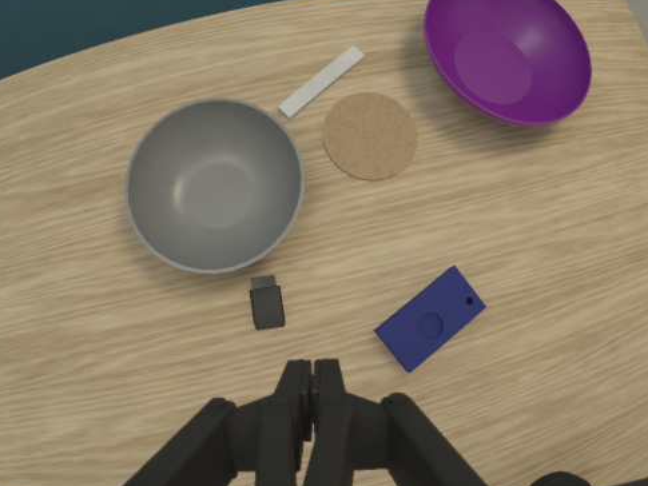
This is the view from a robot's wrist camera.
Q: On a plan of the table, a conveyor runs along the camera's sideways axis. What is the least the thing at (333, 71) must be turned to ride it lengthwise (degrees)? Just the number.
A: 45
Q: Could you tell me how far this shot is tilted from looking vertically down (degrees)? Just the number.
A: 11
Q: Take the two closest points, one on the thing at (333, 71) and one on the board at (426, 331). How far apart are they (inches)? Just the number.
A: 7.9
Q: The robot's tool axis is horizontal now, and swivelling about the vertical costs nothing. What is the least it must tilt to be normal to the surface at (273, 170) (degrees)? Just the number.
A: 48
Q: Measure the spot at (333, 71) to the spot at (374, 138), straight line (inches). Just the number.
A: 3.1
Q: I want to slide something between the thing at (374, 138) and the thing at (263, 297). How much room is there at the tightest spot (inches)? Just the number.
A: 4.5
